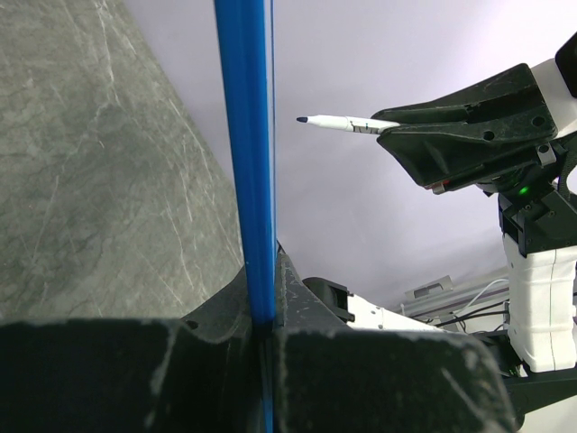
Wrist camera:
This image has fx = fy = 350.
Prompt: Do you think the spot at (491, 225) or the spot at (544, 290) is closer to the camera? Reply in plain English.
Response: That's the spot at (544, 290).

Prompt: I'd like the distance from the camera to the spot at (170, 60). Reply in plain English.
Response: Roughly 619 mm from the viewpoint.

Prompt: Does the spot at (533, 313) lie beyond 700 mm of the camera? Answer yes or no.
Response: No

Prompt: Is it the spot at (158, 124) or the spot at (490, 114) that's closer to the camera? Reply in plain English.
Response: The spot at (490, 114) is nearer the lens.

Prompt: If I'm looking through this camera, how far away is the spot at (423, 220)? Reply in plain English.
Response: About 708 mm.

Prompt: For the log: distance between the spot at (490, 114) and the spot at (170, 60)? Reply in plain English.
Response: That's roughly 543 mm.

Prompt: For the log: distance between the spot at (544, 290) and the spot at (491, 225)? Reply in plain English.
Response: About 341 mm apart.

